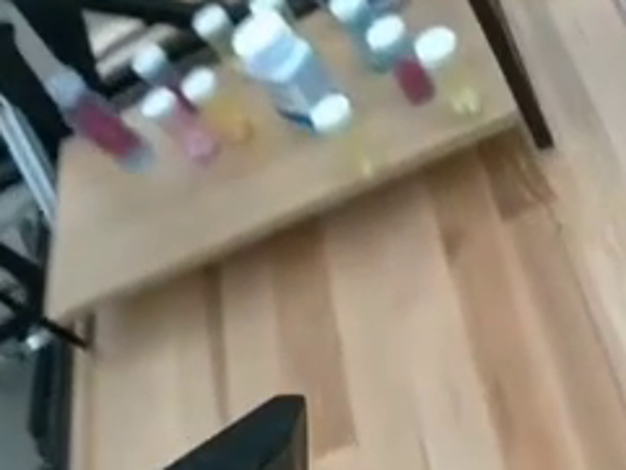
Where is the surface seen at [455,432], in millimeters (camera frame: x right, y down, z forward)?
(86, 119, 494)

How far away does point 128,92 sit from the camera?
834 mm

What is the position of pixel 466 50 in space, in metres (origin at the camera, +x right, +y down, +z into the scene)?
(0.110, -0.130, 0.594)

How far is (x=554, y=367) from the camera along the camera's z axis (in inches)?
19.02

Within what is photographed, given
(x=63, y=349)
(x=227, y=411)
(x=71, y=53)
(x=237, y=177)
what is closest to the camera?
(x=71, y=53)

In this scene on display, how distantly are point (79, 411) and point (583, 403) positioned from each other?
395 mm

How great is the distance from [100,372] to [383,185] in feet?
0.882

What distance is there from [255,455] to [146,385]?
1.909 ft

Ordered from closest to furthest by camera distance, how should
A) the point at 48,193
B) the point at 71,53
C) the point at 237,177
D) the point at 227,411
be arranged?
the point at 71,53 → the point at 227,411 → the point at 237,177 → the point at 48,193

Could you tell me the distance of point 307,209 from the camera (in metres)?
0.599

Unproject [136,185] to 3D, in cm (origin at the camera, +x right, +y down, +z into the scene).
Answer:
(-14.2, -3.9, 71.0)

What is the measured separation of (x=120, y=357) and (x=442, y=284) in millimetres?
274

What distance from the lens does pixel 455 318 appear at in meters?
0.537

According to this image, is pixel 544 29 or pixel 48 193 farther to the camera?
pixel 48 193

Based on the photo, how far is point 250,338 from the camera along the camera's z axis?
0.618m

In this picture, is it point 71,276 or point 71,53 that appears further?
point 71,276

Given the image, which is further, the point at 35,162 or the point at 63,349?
the point at 35,162

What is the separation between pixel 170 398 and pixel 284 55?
260mm

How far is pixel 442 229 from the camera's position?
0.583 m

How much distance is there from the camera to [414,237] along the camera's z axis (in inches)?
23.26

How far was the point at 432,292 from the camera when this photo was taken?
0.558m

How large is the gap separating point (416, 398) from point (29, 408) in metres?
1.581

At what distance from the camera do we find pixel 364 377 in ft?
1.801
